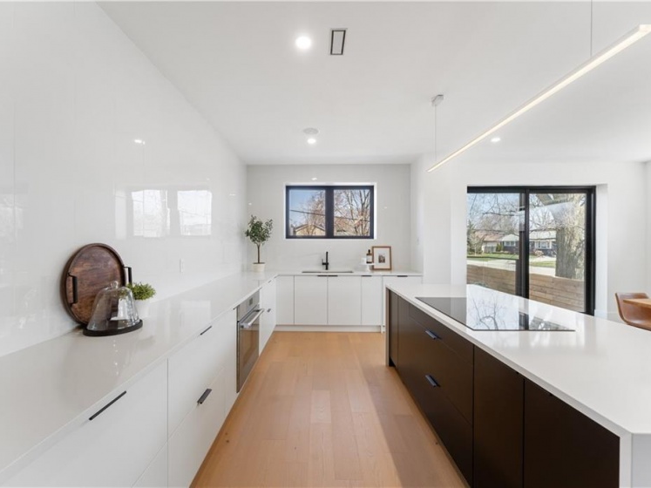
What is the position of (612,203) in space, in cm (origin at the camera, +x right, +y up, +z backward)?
(458, 65, -471)

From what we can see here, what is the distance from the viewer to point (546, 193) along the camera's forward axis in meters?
4.88

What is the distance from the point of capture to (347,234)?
15.9ft

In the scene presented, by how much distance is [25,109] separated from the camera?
1.08m

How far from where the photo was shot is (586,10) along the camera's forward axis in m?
1.59

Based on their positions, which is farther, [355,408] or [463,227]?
[463,227]

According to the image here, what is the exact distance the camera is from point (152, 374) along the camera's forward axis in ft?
3.53

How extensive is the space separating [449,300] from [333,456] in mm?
1358

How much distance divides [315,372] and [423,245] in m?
2.41

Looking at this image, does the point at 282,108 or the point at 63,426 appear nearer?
the point at 63,426

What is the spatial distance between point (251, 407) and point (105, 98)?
7.65 ft

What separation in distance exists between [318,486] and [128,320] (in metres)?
1.34

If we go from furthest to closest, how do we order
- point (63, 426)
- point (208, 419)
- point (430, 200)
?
point (430, 200)
point (208, 419)
point (63, 426)

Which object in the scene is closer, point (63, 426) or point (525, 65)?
point (63, 426)

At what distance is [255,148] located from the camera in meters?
3.80

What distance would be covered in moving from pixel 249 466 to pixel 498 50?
3058mm

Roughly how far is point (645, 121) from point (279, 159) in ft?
14.0

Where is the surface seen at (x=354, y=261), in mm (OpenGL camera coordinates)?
(472, -301, -4771)

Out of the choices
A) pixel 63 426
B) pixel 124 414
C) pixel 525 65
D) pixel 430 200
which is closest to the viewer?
pixel 63 426

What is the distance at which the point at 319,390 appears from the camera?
2.53 m

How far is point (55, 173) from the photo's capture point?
47.1 inches

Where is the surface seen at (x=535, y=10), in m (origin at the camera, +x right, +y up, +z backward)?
(1.14, 1.27, -1.59)

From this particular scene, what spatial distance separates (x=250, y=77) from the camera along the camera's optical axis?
2.12 m
